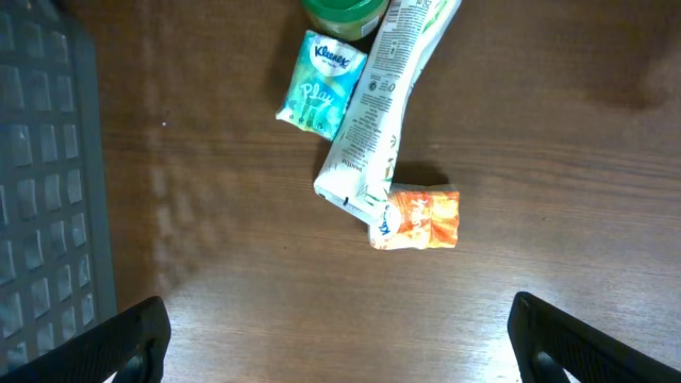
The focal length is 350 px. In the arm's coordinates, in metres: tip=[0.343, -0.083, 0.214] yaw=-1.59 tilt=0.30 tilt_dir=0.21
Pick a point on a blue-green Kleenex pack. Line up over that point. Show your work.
Blue-green Kleenex pack: at (330, 64)
Where the gripper would land: (356, 197)
Gap right in the image ≈ -0.022 m
Gap up in the image ≈ 0.104 m
Image right, in the arm's axes = (cos(yaw), sin(yaw)) = (cos(-1.59), sin(-1.59)) = (-0.019, -1.000)
Image up, in the arm's axes = (-sin(yaw), cos(yaw)) = (1.000, -0.019)
Move = gap right × image right + gap up × image up = -0.022 × (-0.019, -1.000) + 0.104 × (1.000, -0.019) = (0.104, 0.020) m
Target = tip + move = (0.343, -0.083) + (0.104, 0.020) = (0.447, -0.063) m
Length of the move = √(0.104² + 0.020²) = 0.106 m
Already lined up (within 0.02 m)? 0.106 ≥ 0.02, so no
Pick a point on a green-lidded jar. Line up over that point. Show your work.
Green-lidded jar: at (346, 17)
Where the gripper would land: (356, 197)
Gap right in the image ≈ -0.008 m
Gap up in the image ≈ 0.125 m
Image right, in the arm's axes = (cos(yaw), sin(yaw)) = (cos(-1.59), sin(-1.59)) = (-0.019, -1.000)
Image up, in the arm's axes = (-sin(yaw), cos(yaw)) = (1.000, -0.019)
Move = gap right × image right + gap up × image up = -0.008 × (-0.019, -1.000) + 0.125 × (1.000, -0.019) = (0.125, 0.006) m
Target = tip + move = (0.343, -0.083) + (0.125, 0.006) = (0.468, -0.077) m
Length of the move = √(0.125² + 0.006²) = 0.125 m
Already lined up (within 0.02 m)? 0.125 ≥ 0.02, so no
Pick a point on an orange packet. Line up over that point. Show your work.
Orange packet: at (417, 225)
Where the gripper would land: (356, 197)
Gap right in the image ≈ 0.051 m
Gap up in the image ≈ -0.025 m
Image right, in the arm's axes = (cos(yaw), sin(yaw)) = (cos(-1.59), sin(-1.59)) = (-0.019, -1.000)
Image up, in the arm's axes = (-sin(yaw), cos(yaw)) = (1.000, -0.019)
Move = gap right × image right + gap up × image up = 0.051 × (-0.019, -1.000) + (-0.025) × (1.000, -0.019) = (-0.026, -0.051) m
Target = tip + move = (0.343, -0.083) + (-0.026, -0.051) = (0.317, -0.134) m
Length of the move = √((-0.026)² + (-0.051)²) = 0.057 m
Already lined up (within 0.02 m)? 0.057 ≥ 0.02, so no
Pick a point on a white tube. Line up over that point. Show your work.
White tube: at (353, 180)
Where the gripper would land: (356, 197)
Gap right in the image ≈ -0.002 m
Gap up in the image ≈ 0.014 m
Image right, in the arm's axes = (cos(yaw), sin(yaw)) = (cos(-1.59), sin(-1.59)) = (-0.019, -1.000)
Image up, in the arm's axes = (-sin(yaw), cos(yaw)) = (1.000, -0.019)
Move = gap right × image right + gap up × image up = -0.002 × (-0.019, -1.000) + 0.014 × (1.000, -0.019) = (0.014, 0.002) m
Target = tip + move = (0.343, -0.083) + (0.014, 0.002) = (0.357, -0.081) m
Length of the move = √(0.014² + 0.002²) = 0.014 m
Already lined up (within 0.02 m)? 0.014 < 0.02, so yes
